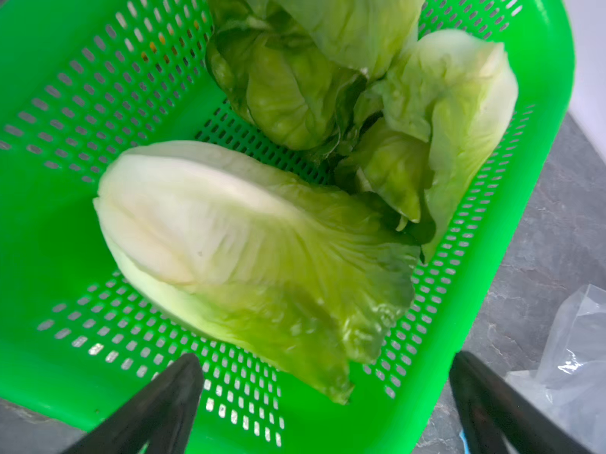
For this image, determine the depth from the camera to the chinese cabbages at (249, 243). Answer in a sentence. The chinese cabbages at (249, 243) sit about 0.132 m away.
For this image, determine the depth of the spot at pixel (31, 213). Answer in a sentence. The spot at pixel (31, 213) sits about 0.131 m away.
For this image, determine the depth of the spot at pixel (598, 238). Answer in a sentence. The spot at pixel (598, 238) sits about 0.357 m away.
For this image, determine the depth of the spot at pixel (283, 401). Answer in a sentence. The spot at pixel (283, 401) sits about 0.163 m away.
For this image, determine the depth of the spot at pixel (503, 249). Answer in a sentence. The spot at pixel (503, 249) sits about 0.165 m away.
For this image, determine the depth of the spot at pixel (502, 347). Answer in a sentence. The spot at pixel (502, 347) sits about 0.301 m away.
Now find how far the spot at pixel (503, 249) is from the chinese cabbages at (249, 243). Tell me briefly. roughly 0.167 m
